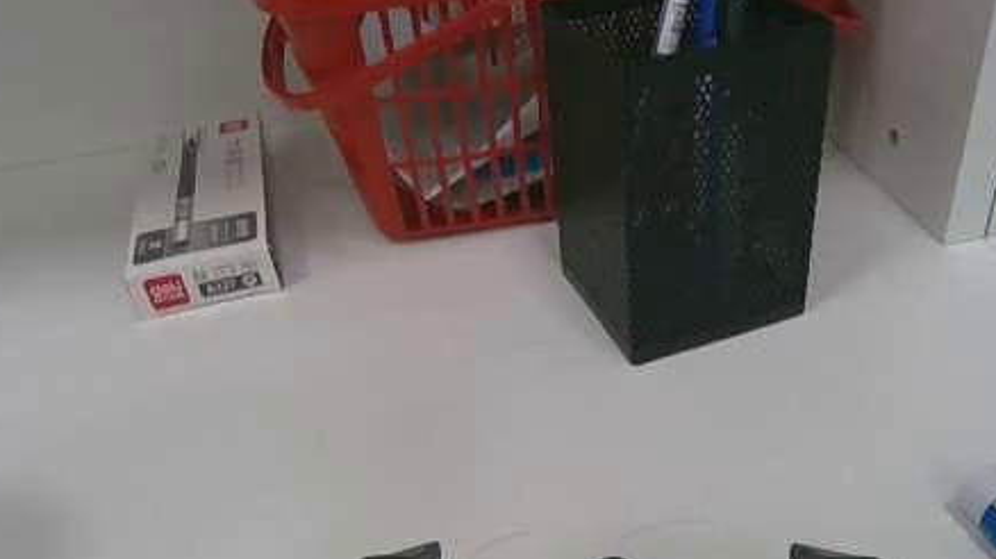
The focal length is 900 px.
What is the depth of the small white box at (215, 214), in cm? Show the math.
Physical span ~ 5.7 cm
Endpoints: (132, 226), (267, 207)
Apparent span = sqrt((267 - 132)**2 + (226 - 207)**2) = 136 px
Distance from the camera = focal length * physical span / apparent span = 900 * 5.7 / 136 = 37.7 cm
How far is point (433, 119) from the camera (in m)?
0.349
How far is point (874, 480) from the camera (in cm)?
26.7
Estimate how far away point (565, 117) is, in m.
0.307
